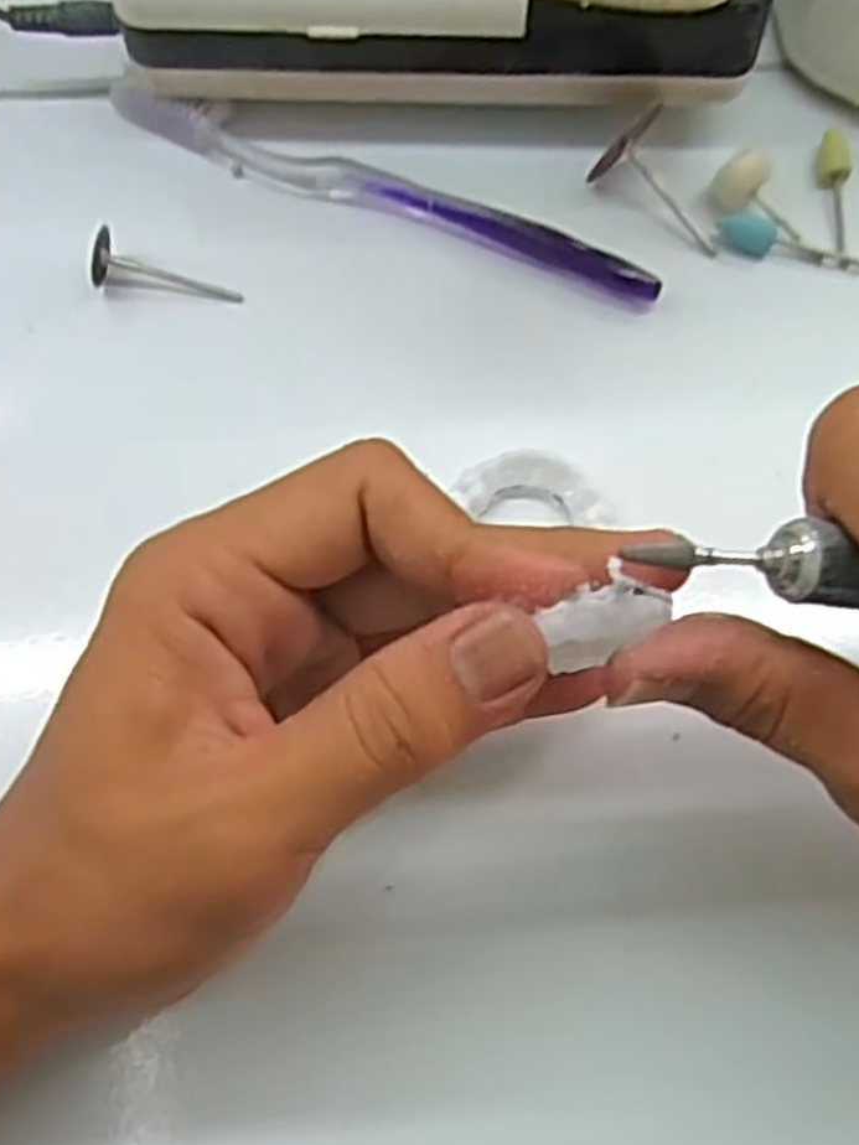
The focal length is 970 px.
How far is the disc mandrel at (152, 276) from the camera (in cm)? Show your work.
Edge pixels: (95, 230), (240, 304)
Real span parallel to the image plane ≈ 5.0 cm
Apparent span = √((240 - 95)² + (304 - 230)²) = 163 px
Depth = focal length × real span / apparent span = 970 × 5.0 / 163 = 29.8 cm
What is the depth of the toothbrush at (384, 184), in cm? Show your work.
Edge pixels: (113, 101), (658, 291)
Real span parallel to the image plane ≈ 18.5 cm
Apparent span = √((658 - 113)² + (291 - 101)²) = 577 px
Depth = focal length × real span / apparent span = 970 × 18.5 / 577 = 31.1 cm
